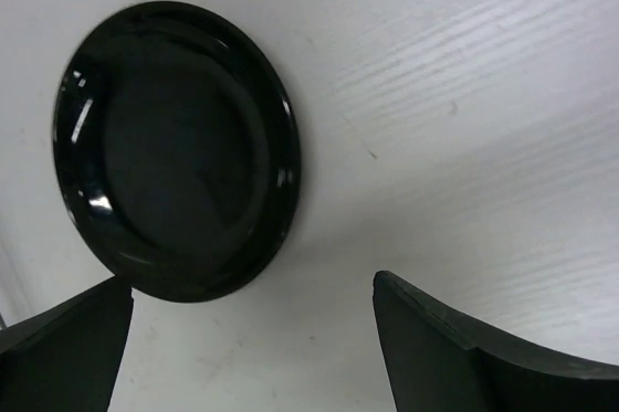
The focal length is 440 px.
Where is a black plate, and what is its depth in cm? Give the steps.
Location: (178, 143)
Opposite edges: (177, 2), (177, 300)
Size in the image = 300 - 2 = 298 px
Physical size ≈ 14.8 cm
Depth = focal length * physical size / size in the image = 440 * 14.8 / 298 = 21.9 cm
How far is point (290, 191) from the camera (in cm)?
20.0
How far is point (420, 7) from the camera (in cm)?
17.0
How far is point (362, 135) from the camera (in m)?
0.19
